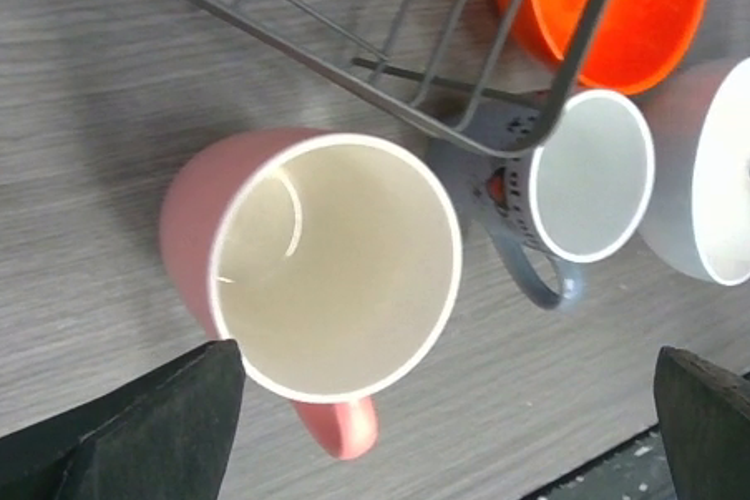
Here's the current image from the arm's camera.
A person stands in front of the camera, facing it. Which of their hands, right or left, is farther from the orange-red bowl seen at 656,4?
Right
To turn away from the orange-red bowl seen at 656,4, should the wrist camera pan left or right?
Left
